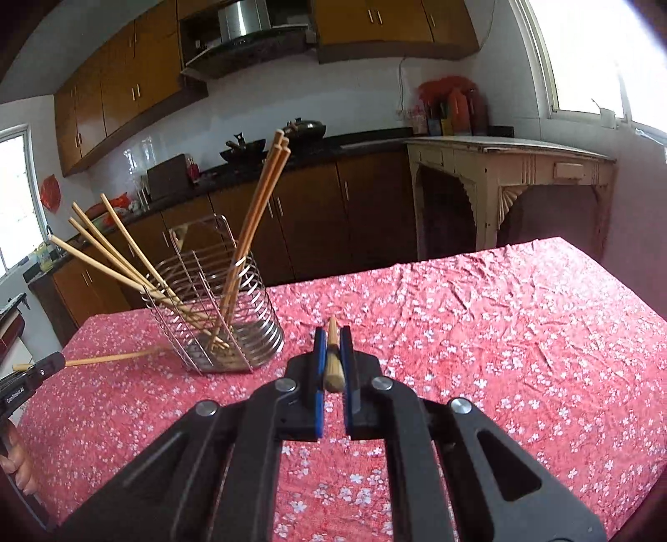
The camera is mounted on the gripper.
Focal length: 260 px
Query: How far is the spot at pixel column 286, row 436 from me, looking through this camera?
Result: 0.2 ft
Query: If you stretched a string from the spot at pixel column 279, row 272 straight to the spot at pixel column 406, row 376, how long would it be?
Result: 4.7 ft
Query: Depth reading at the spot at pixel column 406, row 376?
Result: 0.8 ft
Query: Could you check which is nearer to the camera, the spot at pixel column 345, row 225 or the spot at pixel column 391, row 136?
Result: the spot at pixel column 345, row 225
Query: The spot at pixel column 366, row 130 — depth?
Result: 5.6 ft
